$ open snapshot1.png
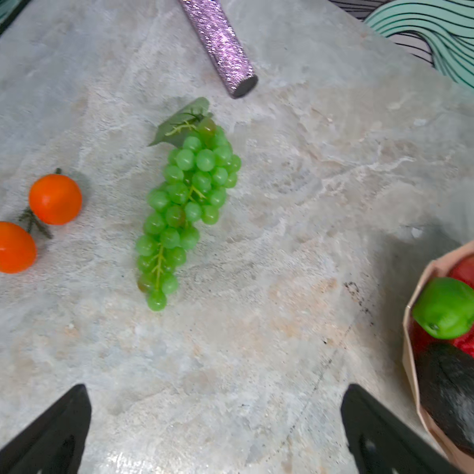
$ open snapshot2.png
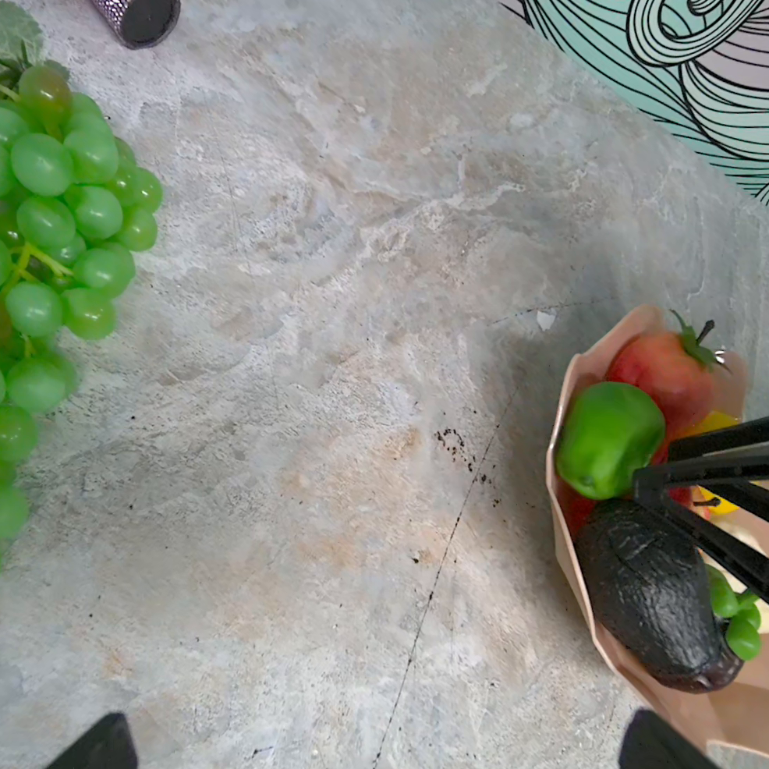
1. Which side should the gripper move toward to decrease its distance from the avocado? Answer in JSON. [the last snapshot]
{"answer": "right"}
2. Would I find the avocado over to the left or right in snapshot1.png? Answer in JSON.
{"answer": "right"}
